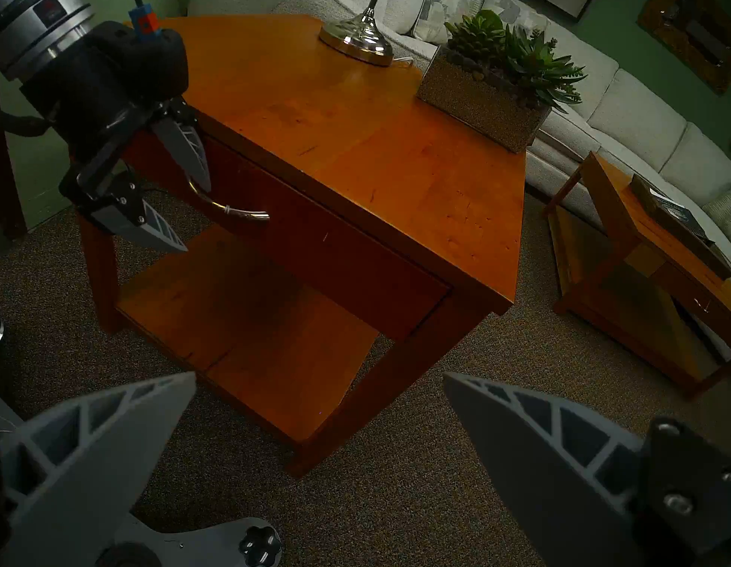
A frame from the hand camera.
How far into the scene is the shut drawer seen at x=340, y=243, counting from the camera? -> 33.4 cm
Along the viewing direction, how far away is the surface at x=114, y=142? -> 21.0 cm
How much distance separates the camera from the surface at x=425, y=250? -> 30.4 cm
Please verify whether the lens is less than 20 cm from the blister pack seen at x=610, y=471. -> I can't answer that: there isn't a blister pack in the photo.
